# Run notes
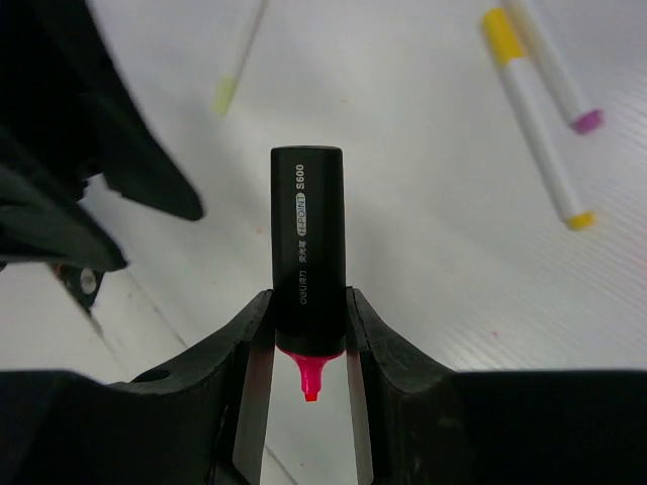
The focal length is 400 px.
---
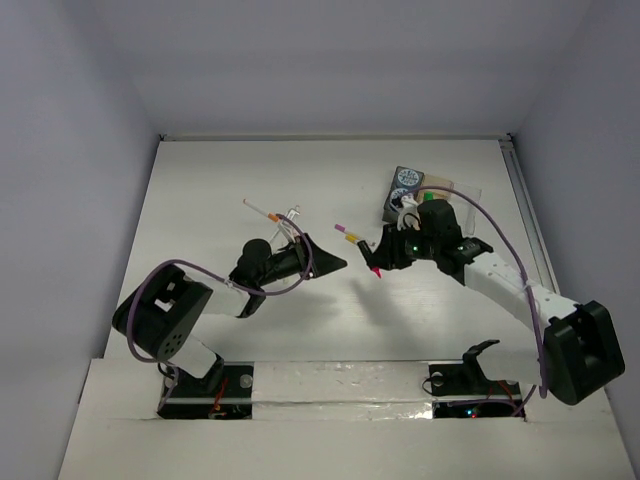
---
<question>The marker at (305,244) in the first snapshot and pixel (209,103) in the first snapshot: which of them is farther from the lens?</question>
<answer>pixel (209,103) in the first snapshot</answer>
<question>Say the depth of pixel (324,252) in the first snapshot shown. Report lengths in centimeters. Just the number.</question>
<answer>13.3</answer>
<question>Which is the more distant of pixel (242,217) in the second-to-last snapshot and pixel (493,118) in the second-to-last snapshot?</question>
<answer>pixel (242,217) in the second-to-last snapshot</answer>
